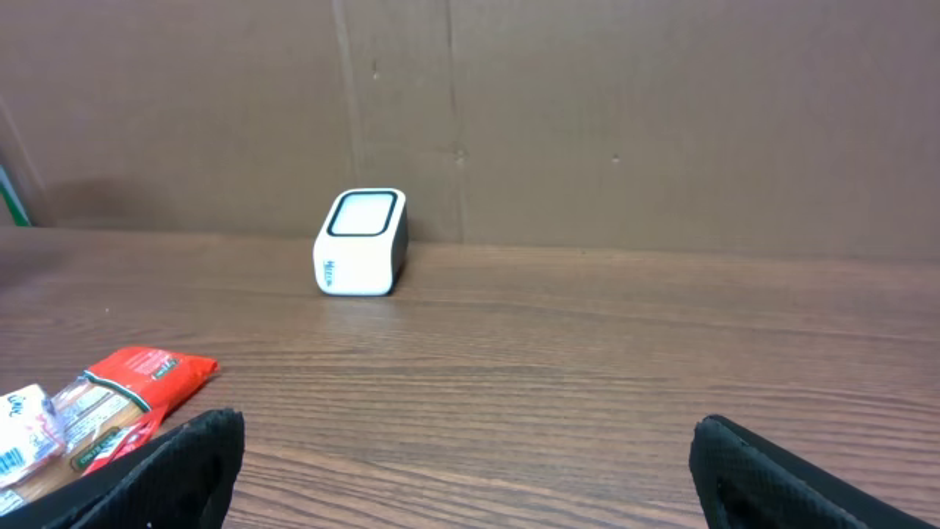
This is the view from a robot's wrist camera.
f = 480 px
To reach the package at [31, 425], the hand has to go left.
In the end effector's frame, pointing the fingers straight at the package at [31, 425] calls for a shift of 10.5 inches to the left and 5.5 inches down.
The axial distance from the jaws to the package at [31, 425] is 5.8 inches.
